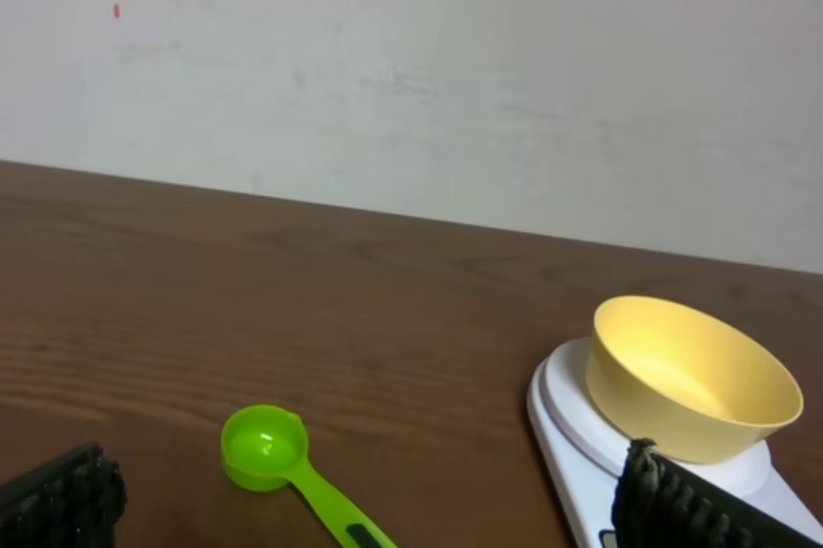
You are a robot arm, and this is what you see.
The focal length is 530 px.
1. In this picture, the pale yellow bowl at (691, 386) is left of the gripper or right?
right
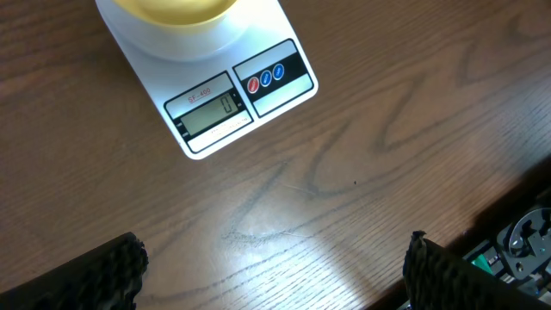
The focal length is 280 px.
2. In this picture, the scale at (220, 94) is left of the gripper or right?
left
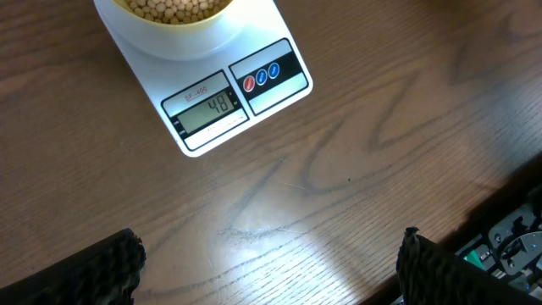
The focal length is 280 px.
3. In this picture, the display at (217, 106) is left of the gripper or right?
left
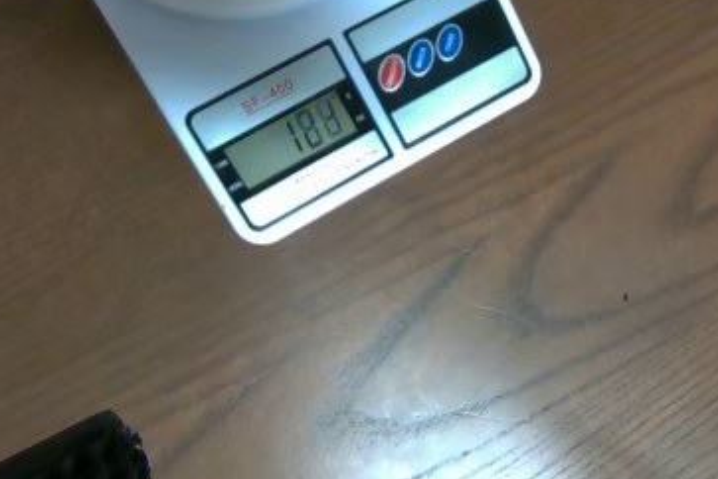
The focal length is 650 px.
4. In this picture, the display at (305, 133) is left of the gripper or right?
left
